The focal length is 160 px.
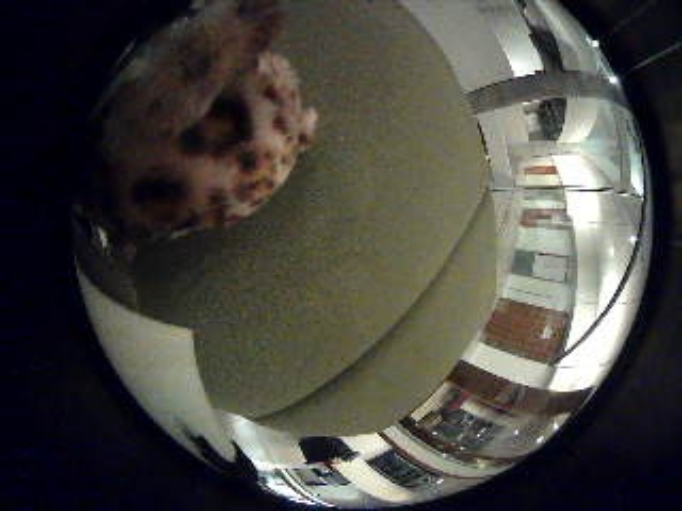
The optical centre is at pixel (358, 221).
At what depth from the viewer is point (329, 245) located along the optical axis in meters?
0.132

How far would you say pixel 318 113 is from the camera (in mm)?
118

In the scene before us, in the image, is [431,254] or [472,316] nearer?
[431,254]

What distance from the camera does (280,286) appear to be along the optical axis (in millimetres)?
112

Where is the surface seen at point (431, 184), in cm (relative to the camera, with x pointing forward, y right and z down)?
(20.1, 9.9, -4.6)

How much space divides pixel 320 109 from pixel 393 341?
0.290 m

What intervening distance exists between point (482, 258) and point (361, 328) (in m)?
0.386

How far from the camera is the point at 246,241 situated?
0.319ft

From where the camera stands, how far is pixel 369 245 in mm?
154

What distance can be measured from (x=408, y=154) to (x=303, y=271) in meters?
0.166

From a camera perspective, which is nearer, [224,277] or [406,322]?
[224,277]

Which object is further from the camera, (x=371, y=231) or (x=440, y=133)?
(x=440, y=133)

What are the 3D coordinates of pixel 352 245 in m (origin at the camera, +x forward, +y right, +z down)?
(0.143, -0.006, 0.025)

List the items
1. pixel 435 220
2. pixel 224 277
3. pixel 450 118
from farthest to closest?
1. pixel 450 118
2. pixel 435 220
3. pixel 224 277

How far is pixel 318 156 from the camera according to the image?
0.399ft

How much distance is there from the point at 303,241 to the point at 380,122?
0.140m

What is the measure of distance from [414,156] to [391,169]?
0.045m

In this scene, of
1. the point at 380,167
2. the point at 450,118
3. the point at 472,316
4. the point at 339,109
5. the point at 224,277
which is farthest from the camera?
the point at 472,316

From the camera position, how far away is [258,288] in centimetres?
10.3

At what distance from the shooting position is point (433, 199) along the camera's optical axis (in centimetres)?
20.5

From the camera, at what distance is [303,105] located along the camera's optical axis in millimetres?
110

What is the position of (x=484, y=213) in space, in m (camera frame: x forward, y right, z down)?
(0.334, 0.318, -0.010)

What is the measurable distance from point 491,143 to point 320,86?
513.7cm
